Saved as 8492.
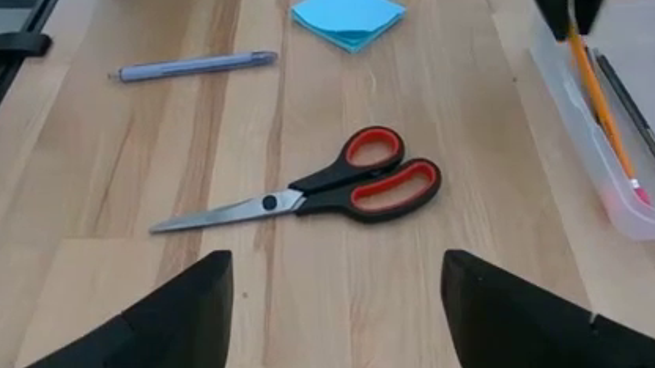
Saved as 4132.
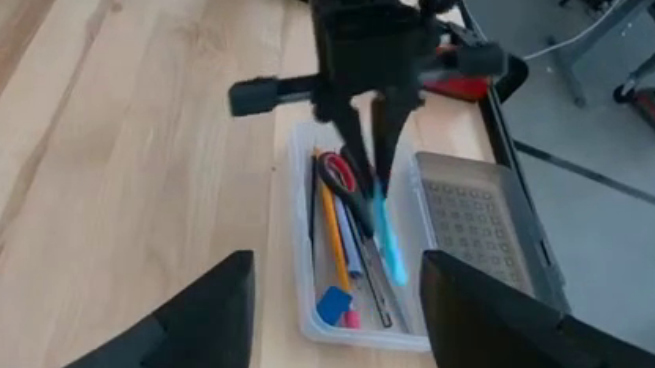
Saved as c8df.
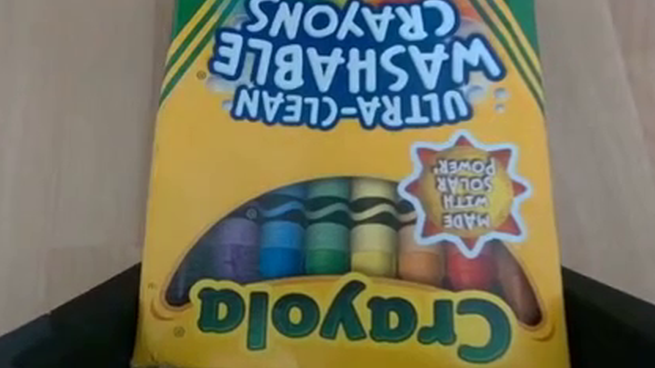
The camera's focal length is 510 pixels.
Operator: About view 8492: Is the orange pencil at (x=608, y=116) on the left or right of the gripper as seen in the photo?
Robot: Easy: right.
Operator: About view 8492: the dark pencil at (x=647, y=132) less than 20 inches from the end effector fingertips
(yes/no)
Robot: Yes.
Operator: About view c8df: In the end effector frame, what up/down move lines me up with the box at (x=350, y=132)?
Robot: Should be 1.3 inches up.
